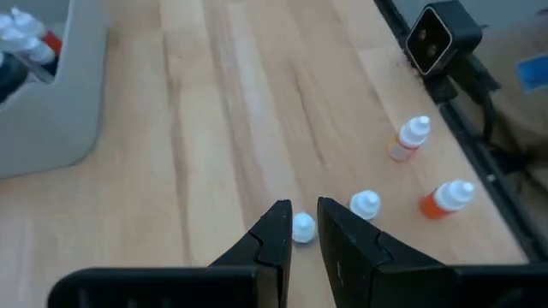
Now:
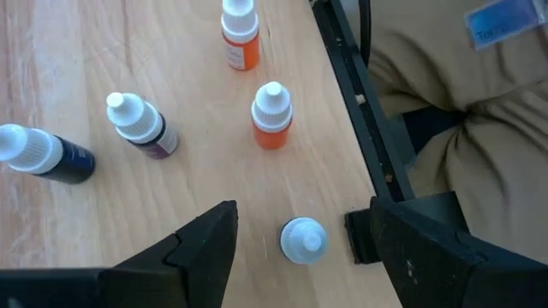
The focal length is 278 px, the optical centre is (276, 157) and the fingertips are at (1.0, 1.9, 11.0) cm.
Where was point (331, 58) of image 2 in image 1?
[462, 147]
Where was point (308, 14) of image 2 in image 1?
[438, 117]
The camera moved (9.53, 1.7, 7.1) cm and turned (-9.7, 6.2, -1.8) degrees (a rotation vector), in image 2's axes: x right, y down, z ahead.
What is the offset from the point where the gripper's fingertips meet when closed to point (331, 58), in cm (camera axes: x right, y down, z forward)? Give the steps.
Same point in image 1: (462, 147)
Lens distortion: small
With the camera's turn undone = (462, 147) rotated by (9.7, -6.2, 1.8) degrees = (425, 106)
Shift in x = 425 - 331 = 94 px
Pixels from centre = 425 - 276 = 149 px
Depth = (focal length * move right - pixels from centre * move ahead) / shift = (278 * 9.53 - 149 * 7.1) / 94 = (2649.34 - 1057.9) / 94 = 1591.44 / 94 = 16.9 cm
Right of the camera = (x - centre x) * depth / focal length = (331 - 276) * 16.9 / 278 = 3.3 cm
Down from the camera = (y - centre y) * depth / focal length = (58 - 157) * 16.9 / 278 = -6.0 cm
From the fingertips = (right, down, depth) - fingertips = (3.3, -6.0, 16.9) - (1.0, 1.9, 11.0) = (2.3, -7.9, 5.9) cm
Between the fingers? no
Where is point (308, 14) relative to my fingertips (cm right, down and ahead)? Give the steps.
Same point in image 1: (438, 117)
Lens distortion: small
With the camera's turn undone = (438, 117) rotated by (9.7, -6.2, 1.8) degrees = (407, 76)
Shift in x = 407 - 308 = 99 px
Pixels from centre = 407 - 276 = 131 px
Depth = (focal length * move right - pixels from centre * move ahead) / shift = (278 * 9.53 - 131 * 7.1) / 99 = (2649.34 - 930.1) / 99 = 1719.24 / 99 = 17.4 cm
Right of the camera = (x - centre x) * depth / focal length = (308 - 276) * 17.4 / 278 = 2.0 cm
Down from the camera = (y - centre y) * depth / focal length = (14 - 157) * 17.4 / 278 = -9.0 cm
From the fingertips = (right, down, depth) - fingertips = (2.0, -9.0, 17.4) - (1.0, 1.9, 11.0) = (1.0, -10.9, 6.4) cm
Between the fingers? no
